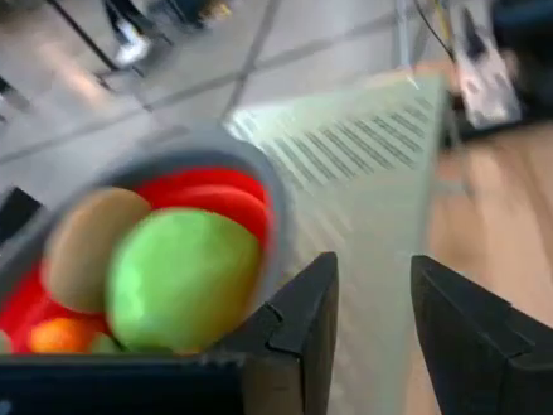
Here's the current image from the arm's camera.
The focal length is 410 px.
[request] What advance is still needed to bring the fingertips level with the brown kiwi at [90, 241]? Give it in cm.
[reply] Still 9.6 centimeters.
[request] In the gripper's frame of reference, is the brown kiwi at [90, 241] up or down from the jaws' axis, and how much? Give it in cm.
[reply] The up/down offset of the brown kiwi at [90, 241] from the tool axis, in gripper coordinates, is 3.9 centimeters down.
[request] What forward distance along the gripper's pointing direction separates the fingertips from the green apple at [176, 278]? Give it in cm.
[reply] 5.8 centimeters more.
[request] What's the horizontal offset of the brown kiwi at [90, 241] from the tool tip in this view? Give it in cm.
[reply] Best guess: 14.1 centimeters to the left.
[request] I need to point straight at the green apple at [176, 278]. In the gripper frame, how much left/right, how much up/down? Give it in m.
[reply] Move the gripper 0.080 meters to the left and 0.037 meters down.
